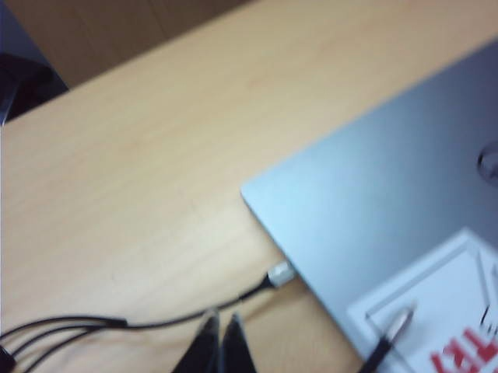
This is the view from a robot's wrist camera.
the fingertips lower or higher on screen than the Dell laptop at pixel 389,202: Lower.
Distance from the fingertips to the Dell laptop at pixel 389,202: 184 millimeters.
